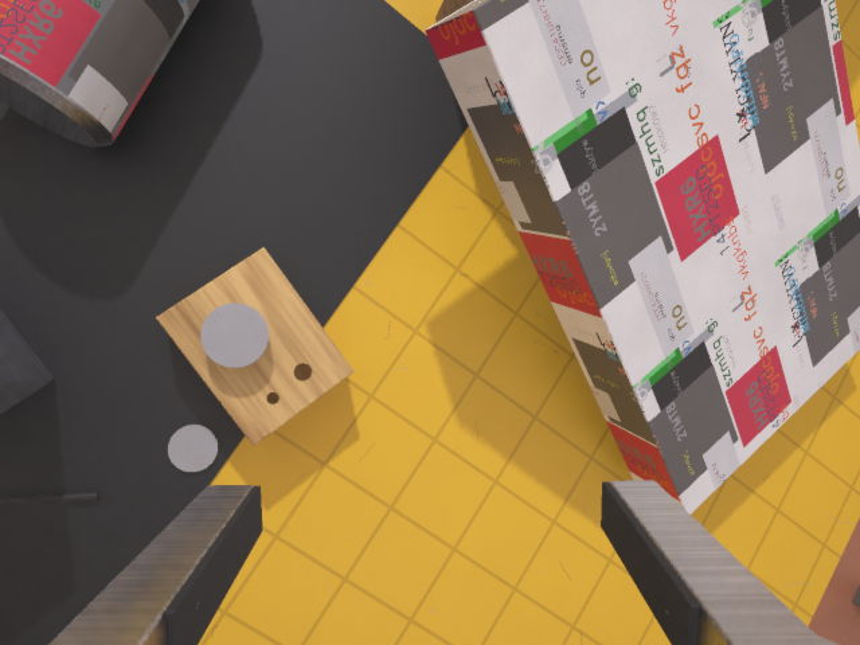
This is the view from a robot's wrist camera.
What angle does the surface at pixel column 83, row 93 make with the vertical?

About 39°

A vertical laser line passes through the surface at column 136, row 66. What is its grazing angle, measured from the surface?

About 16°

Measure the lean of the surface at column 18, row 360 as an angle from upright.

About 0°

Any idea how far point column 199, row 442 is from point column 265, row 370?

About 2 inches

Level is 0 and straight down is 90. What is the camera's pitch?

About 75°

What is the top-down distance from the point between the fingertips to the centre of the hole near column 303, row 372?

About 1 inch

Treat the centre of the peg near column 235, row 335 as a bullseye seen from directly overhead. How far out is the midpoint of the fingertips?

About 2 inches

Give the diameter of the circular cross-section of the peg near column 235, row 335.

About 1 inch

